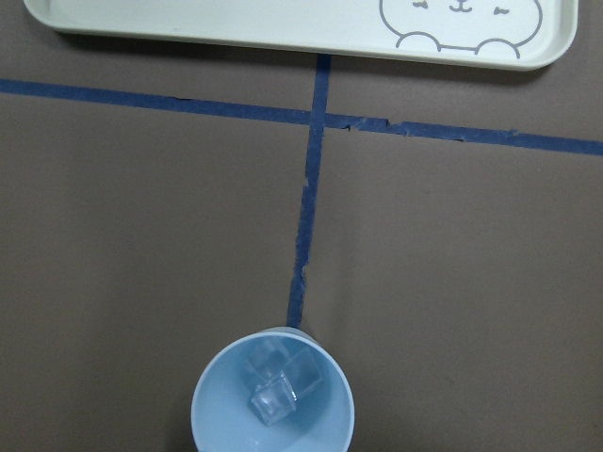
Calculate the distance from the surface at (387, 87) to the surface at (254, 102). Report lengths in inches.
3.6 in

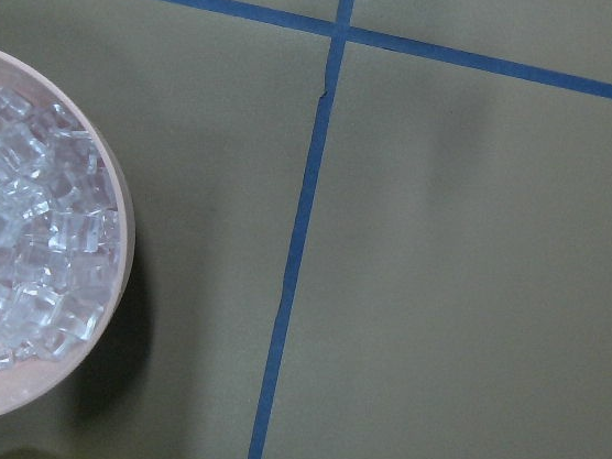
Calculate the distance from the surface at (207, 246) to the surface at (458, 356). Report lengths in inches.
7.9 in

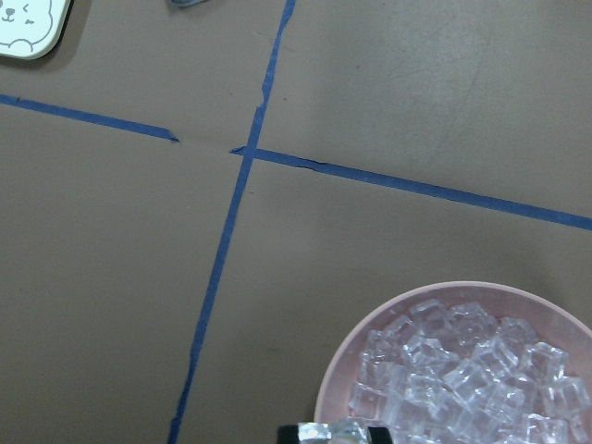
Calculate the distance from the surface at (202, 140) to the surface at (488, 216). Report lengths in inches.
10.8 in

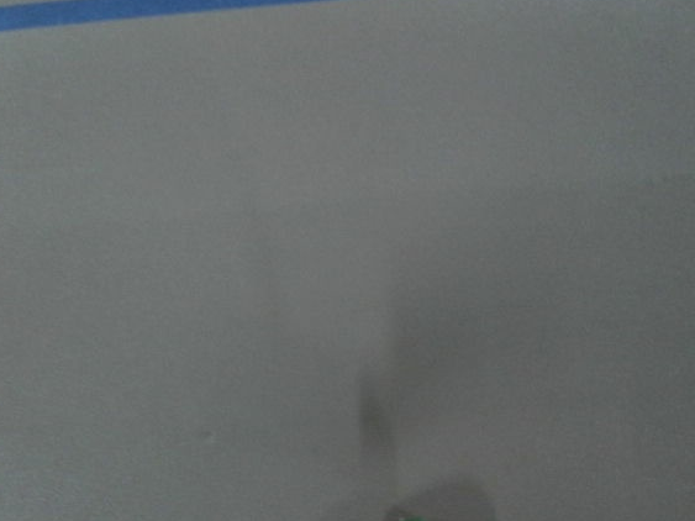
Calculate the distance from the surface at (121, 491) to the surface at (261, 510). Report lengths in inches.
2.0 in

